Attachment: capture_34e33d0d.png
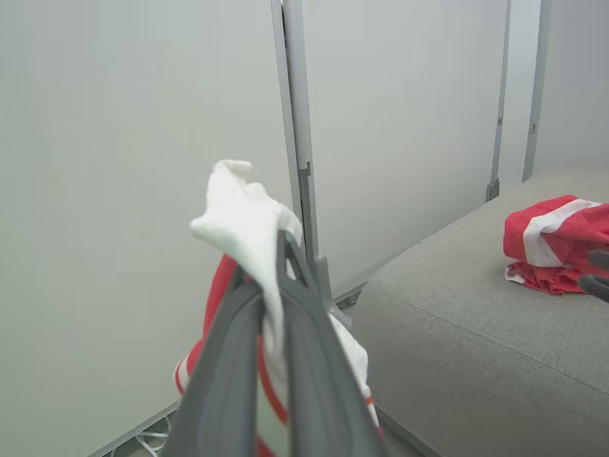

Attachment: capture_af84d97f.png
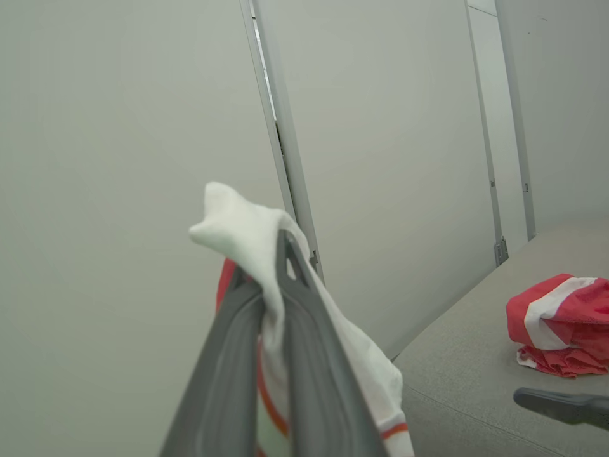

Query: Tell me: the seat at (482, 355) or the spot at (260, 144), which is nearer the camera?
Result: seat at (482, 355)
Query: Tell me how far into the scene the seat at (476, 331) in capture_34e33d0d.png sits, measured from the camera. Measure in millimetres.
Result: 421
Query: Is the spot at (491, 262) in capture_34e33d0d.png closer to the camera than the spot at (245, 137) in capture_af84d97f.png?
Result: Yes.
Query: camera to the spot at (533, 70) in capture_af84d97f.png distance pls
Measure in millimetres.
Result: 1133
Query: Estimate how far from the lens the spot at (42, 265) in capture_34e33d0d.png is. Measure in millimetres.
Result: 440
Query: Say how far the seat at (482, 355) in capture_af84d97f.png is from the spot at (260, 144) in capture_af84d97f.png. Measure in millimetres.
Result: 580
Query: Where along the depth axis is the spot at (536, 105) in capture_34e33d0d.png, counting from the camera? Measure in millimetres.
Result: 1182
